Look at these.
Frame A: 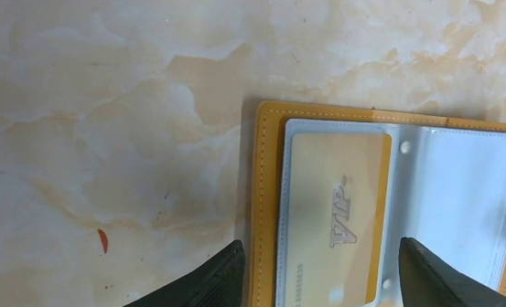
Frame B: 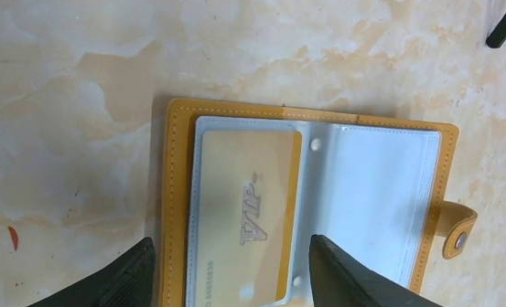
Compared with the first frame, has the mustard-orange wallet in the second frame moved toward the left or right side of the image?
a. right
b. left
b
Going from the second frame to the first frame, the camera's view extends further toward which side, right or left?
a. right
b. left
b
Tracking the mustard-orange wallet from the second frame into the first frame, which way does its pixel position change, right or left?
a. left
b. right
b
